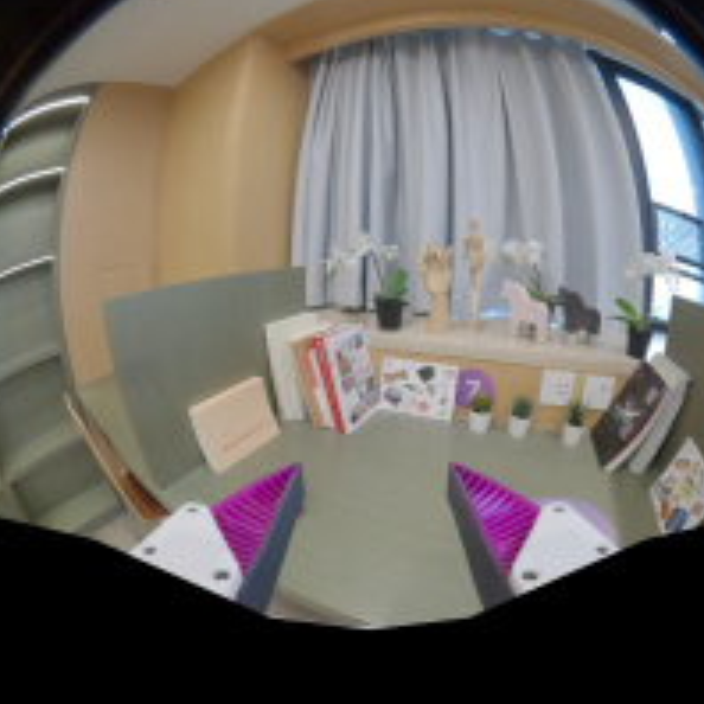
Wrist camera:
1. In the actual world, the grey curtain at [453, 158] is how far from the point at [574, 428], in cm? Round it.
98 centimetres
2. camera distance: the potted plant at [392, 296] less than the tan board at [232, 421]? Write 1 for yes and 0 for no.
0
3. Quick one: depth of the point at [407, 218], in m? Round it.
1.08 metres
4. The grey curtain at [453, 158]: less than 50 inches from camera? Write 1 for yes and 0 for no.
1
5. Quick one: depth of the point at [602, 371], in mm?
578 millimetres
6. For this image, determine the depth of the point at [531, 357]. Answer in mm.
668 millimetres
